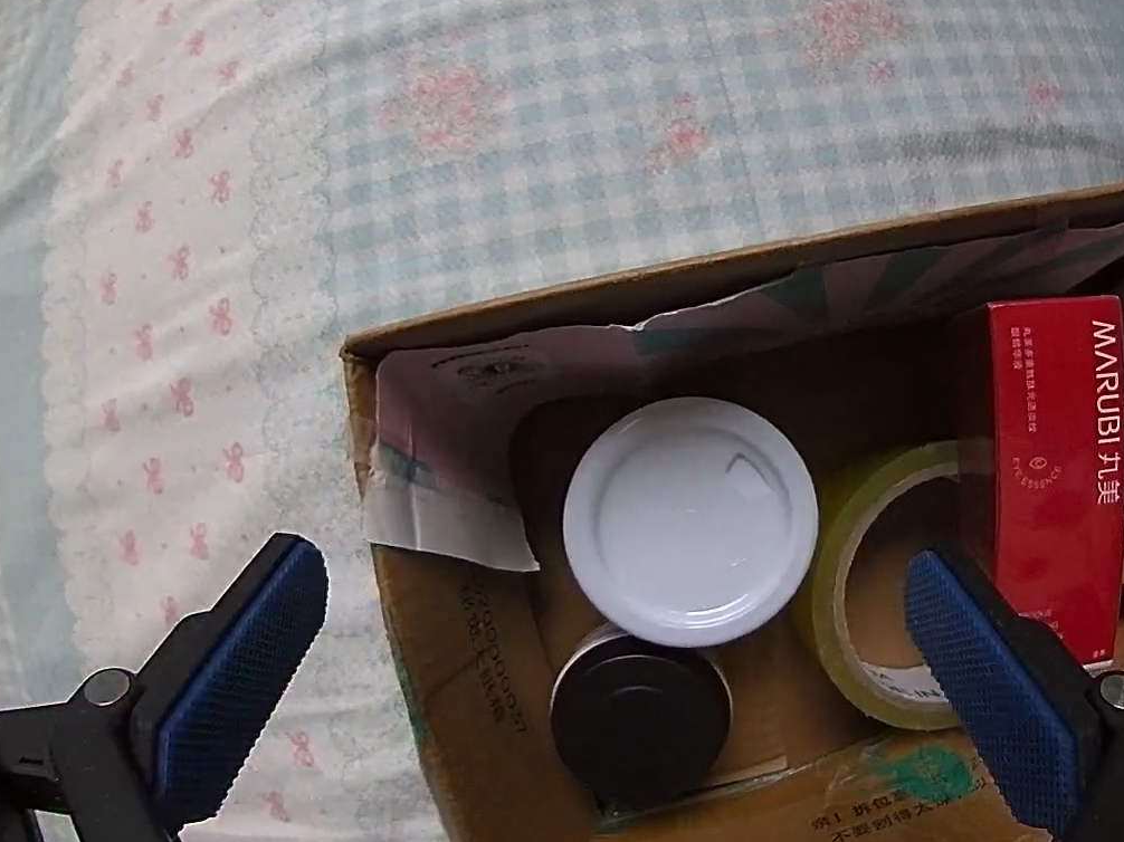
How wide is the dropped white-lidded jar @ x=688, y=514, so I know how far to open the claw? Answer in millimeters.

68

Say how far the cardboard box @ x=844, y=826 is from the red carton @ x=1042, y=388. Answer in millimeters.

138

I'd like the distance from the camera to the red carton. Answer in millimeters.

153

